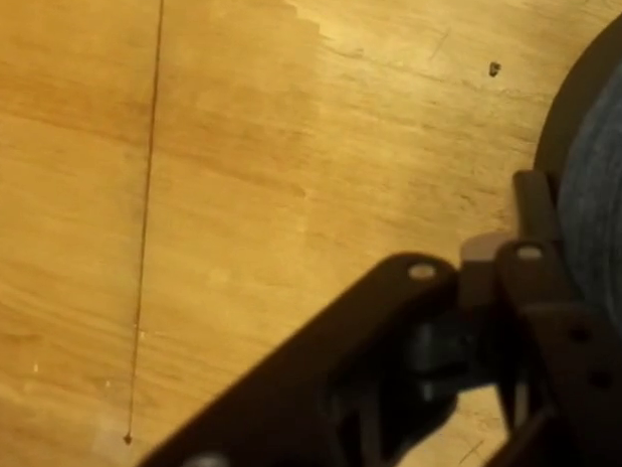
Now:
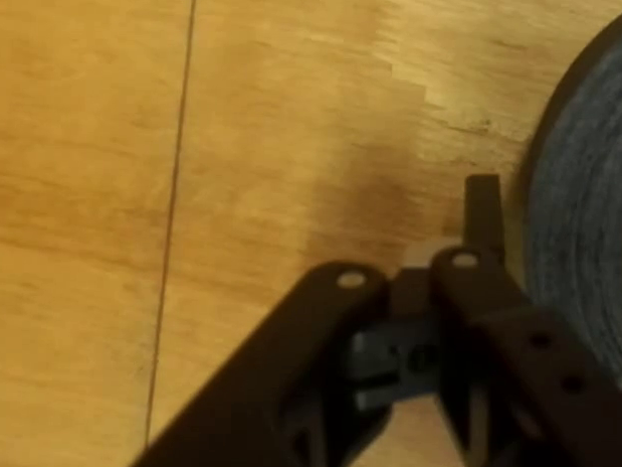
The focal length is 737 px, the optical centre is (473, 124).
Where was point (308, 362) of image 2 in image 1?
on the gripper
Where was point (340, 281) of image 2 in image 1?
on the gripper
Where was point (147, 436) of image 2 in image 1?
[141, 257]
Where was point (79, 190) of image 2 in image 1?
[93, 88]
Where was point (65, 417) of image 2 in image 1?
[88, 242]
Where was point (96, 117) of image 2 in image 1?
[103, 38]
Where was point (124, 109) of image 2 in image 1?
[120, 33]
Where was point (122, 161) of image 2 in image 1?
[120, 69]
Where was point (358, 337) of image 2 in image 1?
on the gripper
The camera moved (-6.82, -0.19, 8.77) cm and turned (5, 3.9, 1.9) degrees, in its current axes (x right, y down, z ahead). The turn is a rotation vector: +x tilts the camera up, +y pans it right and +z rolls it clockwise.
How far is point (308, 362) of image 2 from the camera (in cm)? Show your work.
Match in image 1: it moves with the camera, so can't triangulate
Depth by eye ≈ 9.7 cm
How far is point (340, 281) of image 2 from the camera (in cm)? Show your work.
Match in image 1: it moves with the camera, so can't triangulate
Depth by eye ≈ 11.5 cm
